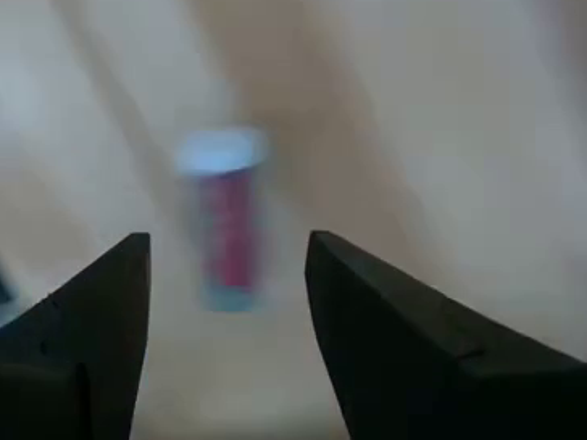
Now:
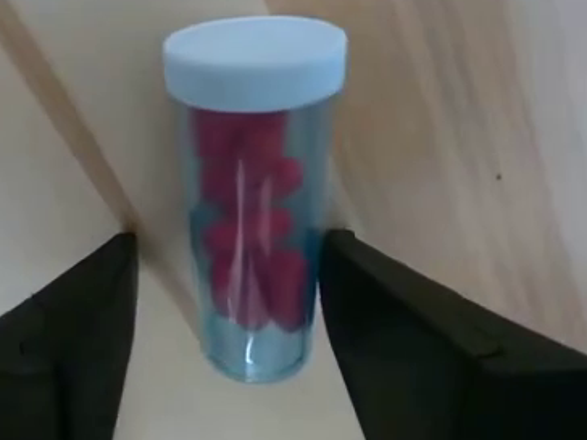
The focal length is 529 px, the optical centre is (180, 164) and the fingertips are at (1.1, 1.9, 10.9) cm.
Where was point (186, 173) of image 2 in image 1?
[192, 198]
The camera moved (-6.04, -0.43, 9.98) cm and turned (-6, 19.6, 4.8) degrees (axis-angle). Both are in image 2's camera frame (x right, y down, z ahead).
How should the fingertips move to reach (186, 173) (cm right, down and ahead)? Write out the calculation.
Match in image 1: (192, 198)
Lens distortion: small
Corrected for the turn = (192, 198) rotated by (6, -19.6, -4.8) degrees = (6, 149)
Parallax in x = 6 - 186 = -180 px
Pixels from centre = 6 - 180 = -174 px
Depth = (focal length * move right - pixels from centre * move ahead) / parallax = (529 * (-6.04) - (-174) * 9.98) / (-180) = (-3195.16 - (-1736.52)) / (-180) = -1458.64 / (-180) = 8.1 cm
Right of the camera = (x - centre x) * depth / focal length = (186 - 180) * 8.1 / 529 = 0.1 cm
Down from the camera = (y - centre y) * depth / focal length = (173 - 164) * 8.1 / 529 = 0.1 cm
From the fingertips = (right, down, depth) - fingertips = (0.1, 0.1, 8.1) - (1.1, 1.9, 10.9) = (-1.0, -1.8, -2.8) cm
If I closed now, would that point be between the fingertips? no
